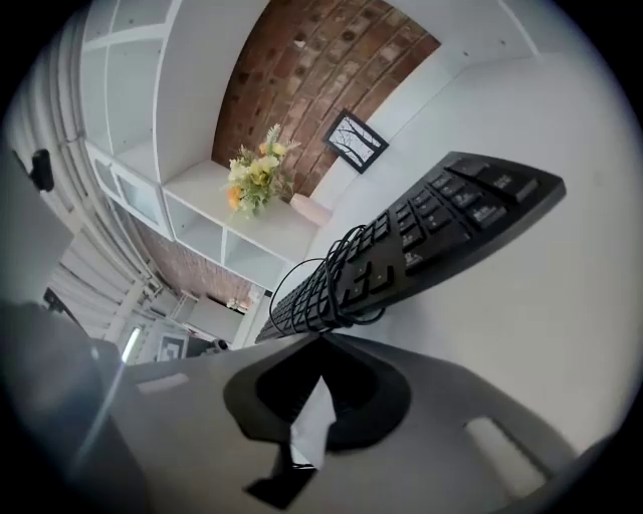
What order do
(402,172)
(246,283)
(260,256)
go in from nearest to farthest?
(402,172) → (260,256) → (246,283)

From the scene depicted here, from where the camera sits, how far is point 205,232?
1.875 feet

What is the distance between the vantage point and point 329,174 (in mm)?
441

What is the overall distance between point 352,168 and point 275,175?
0.225 m

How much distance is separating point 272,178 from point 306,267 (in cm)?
24.4

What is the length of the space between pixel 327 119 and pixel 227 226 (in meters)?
0.441

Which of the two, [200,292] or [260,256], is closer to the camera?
[260,256]

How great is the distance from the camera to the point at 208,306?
201.8cm

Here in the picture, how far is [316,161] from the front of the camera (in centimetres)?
48.9

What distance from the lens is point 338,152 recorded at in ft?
1.232

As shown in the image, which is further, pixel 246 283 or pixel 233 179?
pixel 246 283

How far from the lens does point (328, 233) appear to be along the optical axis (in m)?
0.398

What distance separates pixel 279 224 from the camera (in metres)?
0.478

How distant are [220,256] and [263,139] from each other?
491mm

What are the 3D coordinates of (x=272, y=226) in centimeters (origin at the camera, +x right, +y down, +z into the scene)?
(-15.4, -10.1, 45.9)

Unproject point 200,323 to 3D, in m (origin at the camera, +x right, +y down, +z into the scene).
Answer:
(-1.850, 0.995, 1.853)

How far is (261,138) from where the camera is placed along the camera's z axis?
443 mm

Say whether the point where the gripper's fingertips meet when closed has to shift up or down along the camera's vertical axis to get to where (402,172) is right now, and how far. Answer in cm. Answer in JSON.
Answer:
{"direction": "up", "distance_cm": 20.1}

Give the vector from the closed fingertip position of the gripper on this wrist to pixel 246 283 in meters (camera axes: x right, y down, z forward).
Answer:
(-0.727, 0.192, 1.281)

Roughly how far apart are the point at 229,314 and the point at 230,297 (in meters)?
0.496

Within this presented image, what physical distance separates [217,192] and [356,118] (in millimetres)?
450

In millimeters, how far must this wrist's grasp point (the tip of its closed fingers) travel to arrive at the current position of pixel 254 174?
354

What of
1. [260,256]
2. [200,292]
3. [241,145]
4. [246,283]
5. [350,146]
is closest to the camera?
[350,146]

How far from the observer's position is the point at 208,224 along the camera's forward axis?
59.0cm

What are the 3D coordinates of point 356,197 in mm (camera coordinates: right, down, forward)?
(83, -148, 349)

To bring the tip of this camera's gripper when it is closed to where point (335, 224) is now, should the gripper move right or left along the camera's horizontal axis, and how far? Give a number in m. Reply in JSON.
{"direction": "right", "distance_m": 0.041}

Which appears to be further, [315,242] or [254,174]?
[315,242]
